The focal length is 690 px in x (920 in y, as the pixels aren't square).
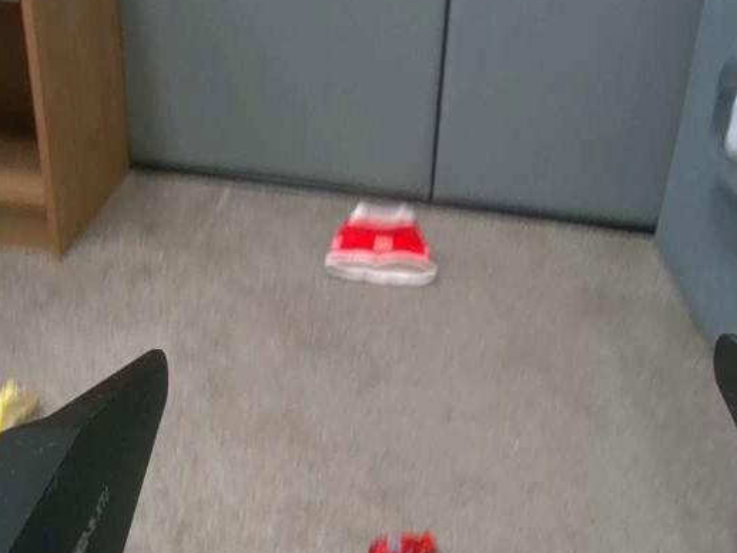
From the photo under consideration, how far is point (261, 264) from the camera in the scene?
991 mm

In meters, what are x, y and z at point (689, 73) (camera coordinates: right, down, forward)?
(0.497, -0.235, 1.084)

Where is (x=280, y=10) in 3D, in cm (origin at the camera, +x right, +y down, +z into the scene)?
(-14.0, -31.2, 112.8)

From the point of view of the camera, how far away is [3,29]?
1.129 m

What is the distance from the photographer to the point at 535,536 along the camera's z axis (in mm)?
619

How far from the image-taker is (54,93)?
0.932m

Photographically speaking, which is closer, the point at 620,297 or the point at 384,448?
the point at 384,448

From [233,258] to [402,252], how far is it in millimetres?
241

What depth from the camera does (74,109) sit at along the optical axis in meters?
0.999

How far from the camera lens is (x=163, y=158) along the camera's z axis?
1.229 metres

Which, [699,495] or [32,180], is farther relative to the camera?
[32,180]

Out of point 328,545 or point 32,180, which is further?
point 32,180

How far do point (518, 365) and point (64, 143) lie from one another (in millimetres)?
651

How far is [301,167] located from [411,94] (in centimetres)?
21.0

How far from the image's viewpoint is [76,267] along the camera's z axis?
0.950m

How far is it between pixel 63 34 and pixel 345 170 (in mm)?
457

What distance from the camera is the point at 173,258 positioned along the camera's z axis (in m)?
0.982

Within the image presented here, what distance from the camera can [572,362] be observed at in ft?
2.800

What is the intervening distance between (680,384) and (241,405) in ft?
1.725

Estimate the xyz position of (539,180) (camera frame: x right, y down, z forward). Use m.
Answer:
(0.286, -0.119, 1.172)

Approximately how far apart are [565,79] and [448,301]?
14.65 inches
